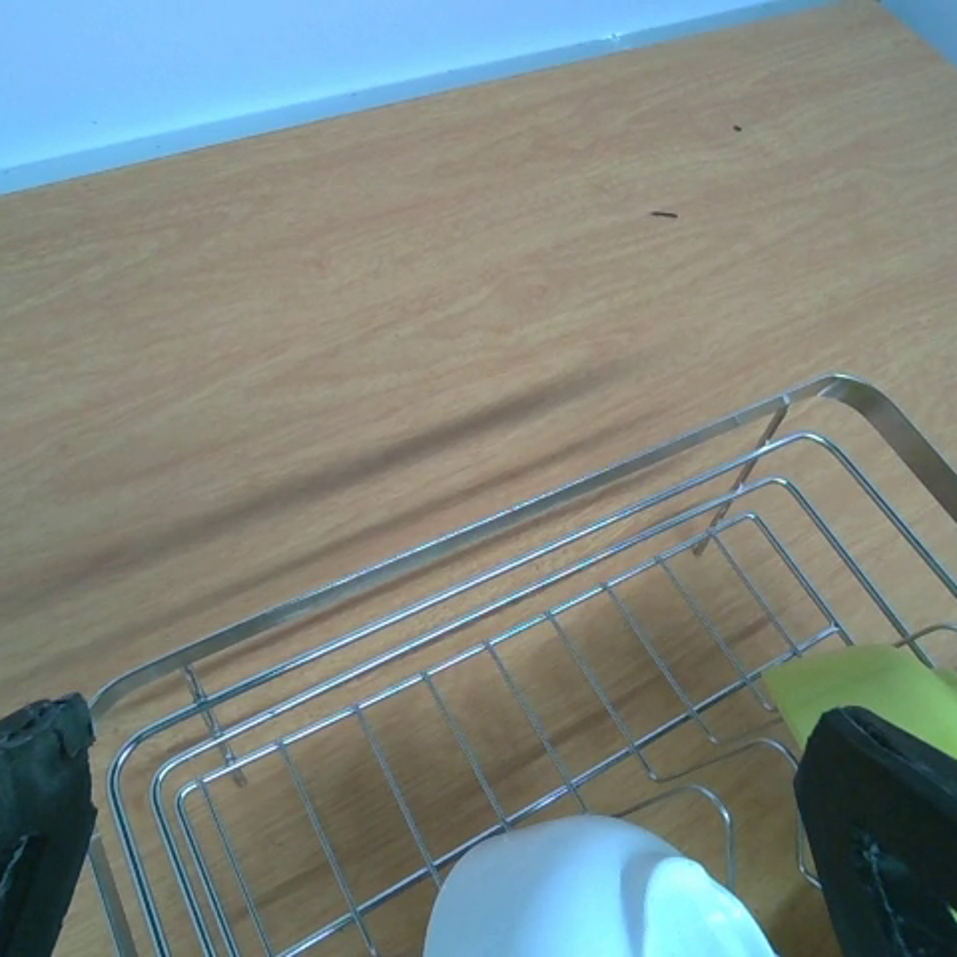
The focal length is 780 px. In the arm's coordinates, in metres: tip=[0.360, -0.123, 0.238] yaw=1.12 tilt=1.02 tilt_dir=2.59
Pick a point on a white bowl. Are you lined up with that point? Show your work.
White bowl: at (599, 898)
Going straight down, the gripper lands at: (342, 885)
Error right in the image: about 0.058 m
Error up in the image: about -0.009 m
Image right, in the arm's axes = (cos(yaw), sin(yaw)) = (cos(1.12), sin(1.12)) = (0.436, 0.900)
Image up, in the arm's axes = (-sin(yaw), cos(yaw)) = (-0.900, 0.436)
Move = error right * image right + error up * image up = 0.058 * (0.436, 0.900) + (-0.009) * (-0.900, 0.436) = (0.033, 0.048) m
Goal = tip + move = (0.360, -0.123) + (0.033, 0.048) = (0.393, -0.075) m
Length of the move = sqrt(0.033^2 + 0.048^2) = 0.058 m
Lined up (within 0.02 m)? 0.058 >= 0.02, so no
